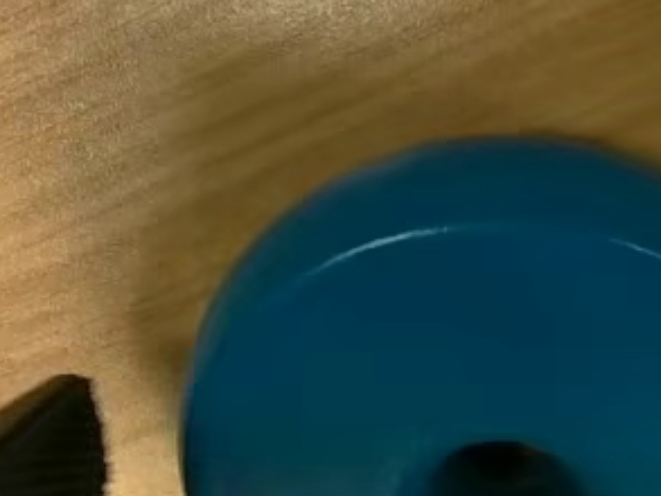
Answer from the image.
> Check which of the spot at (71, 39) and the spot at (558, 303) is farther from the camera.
the spot at (71, 39)
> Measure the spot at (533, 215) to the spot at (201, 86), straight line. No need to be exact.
40 mm
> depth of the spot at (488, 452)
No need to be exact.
98 mm
